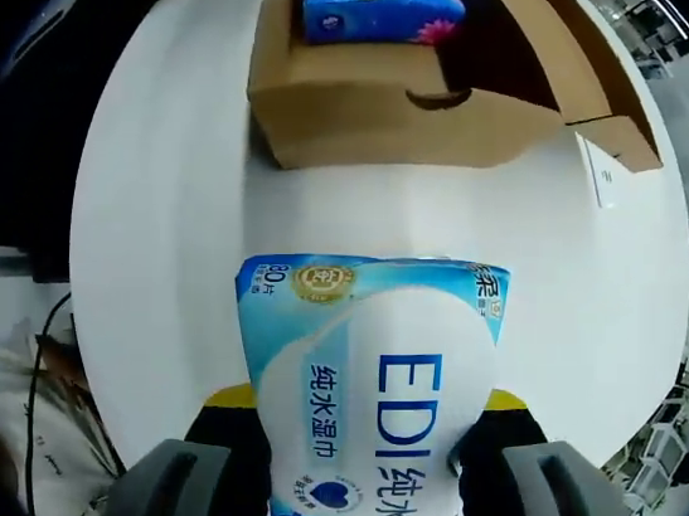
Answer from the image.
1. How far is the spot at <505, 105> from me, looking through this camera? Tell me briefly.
Roughly 8.9 centimeters.
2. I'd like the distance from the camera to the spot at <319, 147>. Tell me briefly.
It's 14.4 centimeters away.
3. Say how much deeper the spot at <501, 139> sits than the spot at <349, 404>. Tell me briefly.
It's 5.9 centimeters deeper.
